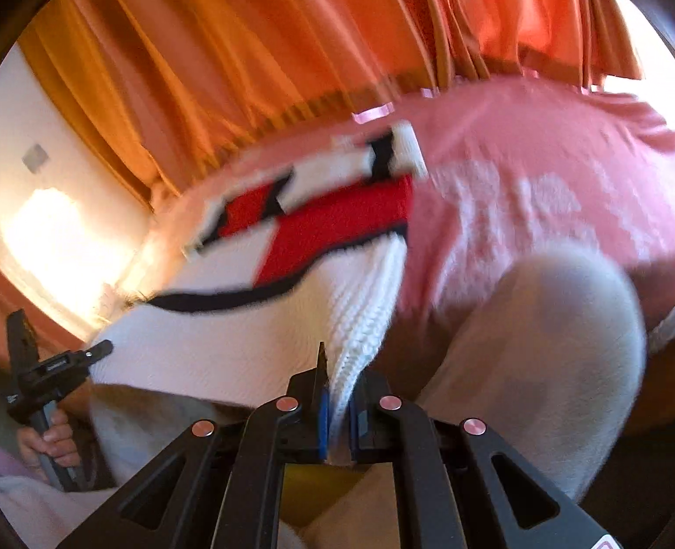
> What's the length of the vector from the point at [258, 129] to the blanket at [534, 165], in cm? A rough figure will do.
About 73 cm.
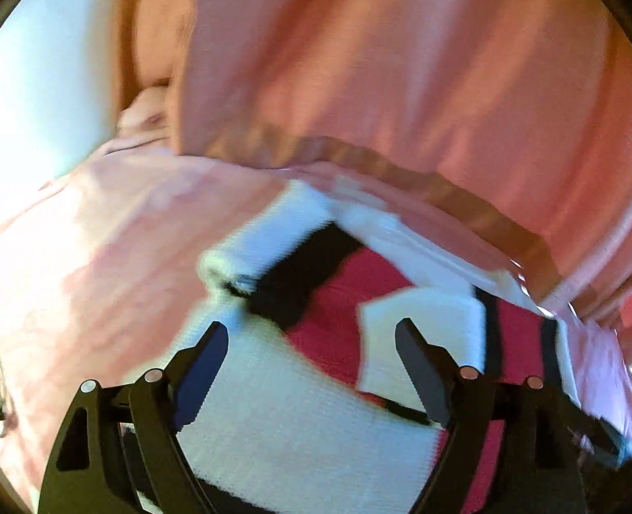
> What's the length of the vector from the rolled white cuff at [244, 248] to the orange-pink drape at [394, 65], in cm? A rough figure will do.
About 26 cm.
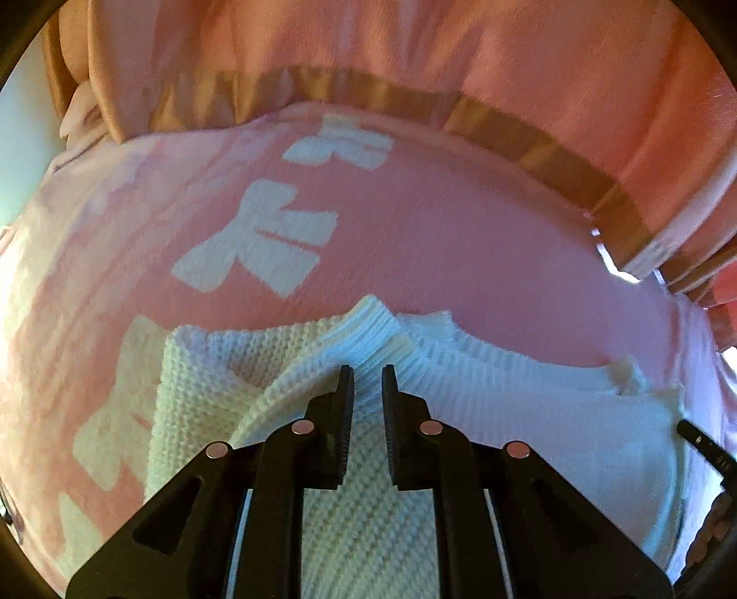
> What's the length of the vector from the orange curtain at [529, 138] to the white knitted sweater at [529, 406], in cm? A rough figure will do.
About 27 cm.
